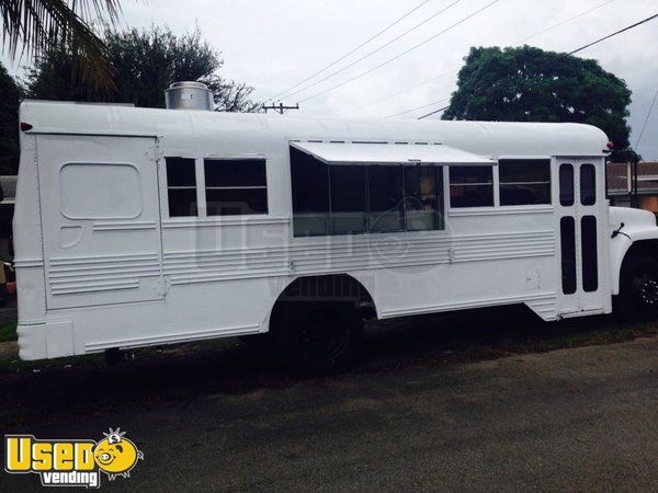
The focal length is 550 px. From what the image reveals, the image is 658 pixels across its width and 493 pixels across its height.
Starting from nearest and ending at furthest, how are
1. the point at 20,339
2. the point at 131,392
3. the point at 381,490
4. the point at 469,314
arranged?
the point at 381,490 → the point at 20,339 → the point at 131,392 → the point at 469,314

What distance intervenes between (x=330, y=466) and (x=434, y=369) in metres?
2.65

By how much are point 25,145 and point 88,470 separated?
2.91 meters

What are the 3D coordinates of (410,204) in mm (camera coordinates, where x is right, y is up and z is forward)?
(969, 501, 6574)

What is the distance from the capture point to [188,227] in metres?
5.62

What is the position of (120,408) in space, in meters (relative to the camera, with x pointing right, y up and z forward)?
(-2.06, -1.60, 5.47)

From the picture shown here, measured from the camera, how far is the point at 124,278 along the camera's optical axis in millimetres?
5371

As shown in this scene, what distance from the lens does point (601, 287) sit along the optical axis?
7547 mm

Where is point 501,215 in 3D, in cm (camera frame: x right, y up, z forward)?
(218, 39, 698)

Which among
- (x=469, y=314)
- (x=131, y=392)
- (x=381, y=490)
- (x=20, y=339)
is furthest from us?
(x=469, y=314)

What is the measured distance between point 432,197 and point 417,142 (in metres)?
0.68

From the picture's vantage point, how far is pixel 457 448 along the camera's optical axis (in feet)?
14.1

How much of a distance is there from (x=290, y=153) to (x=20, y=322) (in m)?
3.08

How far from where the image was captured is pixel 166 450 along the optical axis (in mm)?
4445

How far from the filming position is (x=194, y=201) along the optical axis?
5.66 m

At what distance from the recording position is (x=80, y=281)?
520 cm

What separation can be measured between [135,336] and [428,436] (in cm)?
290

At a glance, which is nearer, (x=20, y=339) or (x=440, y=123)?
(x=20, y=339)

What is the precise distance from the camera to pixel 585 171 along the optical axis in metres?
7.53

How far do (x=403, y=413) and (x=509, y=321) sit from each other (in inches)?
167

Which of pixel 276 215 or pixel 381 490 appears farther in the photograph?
pixel 276 215

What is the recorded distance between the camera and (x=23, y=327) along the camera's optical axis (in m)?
4.99
